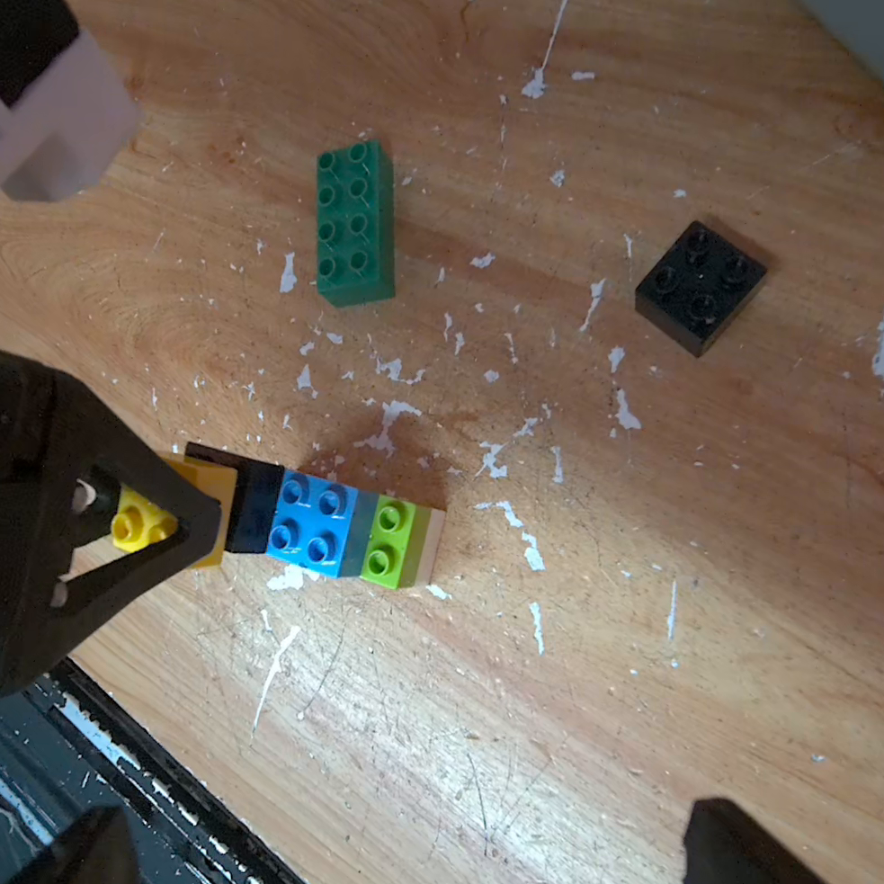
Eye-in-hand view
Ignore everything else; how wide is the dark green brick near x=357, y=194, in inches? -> About 1.3 in, judging by the image.
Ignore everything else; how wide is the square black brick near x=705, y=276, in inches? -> About 1.3 in, judging by the image.
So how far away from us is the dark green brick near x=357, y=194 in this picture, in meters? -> I'd say 0.272 m.
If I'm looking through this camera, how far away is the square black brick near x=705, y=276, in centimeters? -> It's 22.0 cm away.
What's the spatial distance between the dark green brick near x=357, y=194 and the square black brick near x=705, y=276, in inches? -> The distance is about 5.9 in.
